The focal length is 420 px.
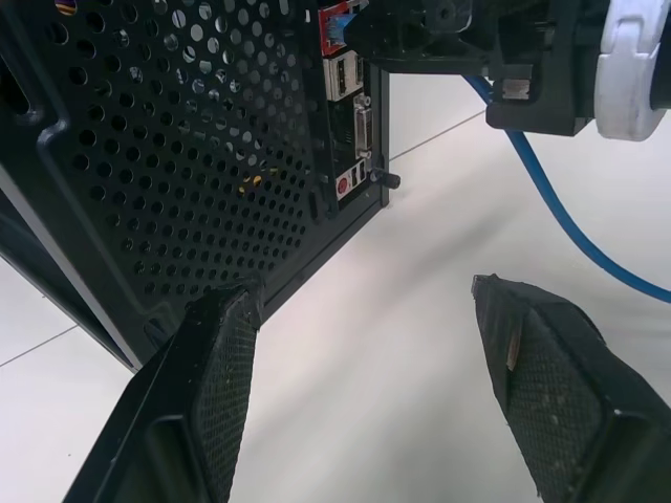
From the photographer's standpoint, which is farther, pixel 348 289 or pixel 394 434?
pixel 348 289

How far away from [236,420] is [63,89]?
3.79 inches

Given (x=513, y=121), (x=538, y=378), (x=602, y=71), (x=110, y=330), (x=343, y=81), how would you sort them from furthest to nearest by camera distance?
(x=343, y=81), (x=110, y=330), (x=513, y=121), (x=602, y=71), (x=538, y=378)

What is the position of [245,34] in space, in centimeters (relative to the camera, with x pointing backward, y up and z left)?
(-14.9, 8.0, 3.3)

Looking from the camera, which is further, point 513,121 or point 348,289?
point 348,289

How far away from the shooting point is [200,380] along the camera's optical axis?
6.3 centimetres

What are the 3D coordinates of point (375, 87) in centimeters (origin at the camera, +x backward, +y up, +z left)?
(-22.8, 9.3, -2.2)

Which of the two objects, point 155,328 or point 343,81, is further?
point 343,81

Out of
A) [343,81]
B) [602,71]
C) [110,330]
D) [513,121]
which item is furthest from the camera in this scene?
[343,81]

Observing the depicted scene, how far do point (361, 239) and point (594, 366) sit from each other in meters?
0.20

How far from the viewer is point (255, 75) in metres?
0.16

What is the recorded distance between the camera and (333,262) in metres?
0.25

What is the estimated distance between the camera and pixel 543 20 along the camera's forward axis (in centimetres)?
10.8

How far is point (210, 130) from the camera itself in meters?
0.15

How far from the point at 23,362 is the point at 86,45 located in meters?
0.18

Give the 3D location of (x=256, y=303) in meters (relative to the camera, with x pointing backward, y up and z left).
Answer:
(-0.099, -0.012, 0.019)

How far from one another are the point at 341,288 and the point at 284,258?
0.04 meters

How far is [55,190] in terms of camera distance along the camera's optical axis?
4.46 inches

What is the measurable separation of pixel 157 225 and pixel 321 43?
0.11 meters

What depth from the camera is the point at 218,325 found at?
0.07 metres

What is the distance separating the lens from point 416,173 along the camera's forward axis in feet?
1.00

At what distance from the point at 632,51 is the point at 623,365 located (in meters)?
0.07

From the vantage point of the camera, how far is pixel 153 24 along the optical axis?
121 millimetres
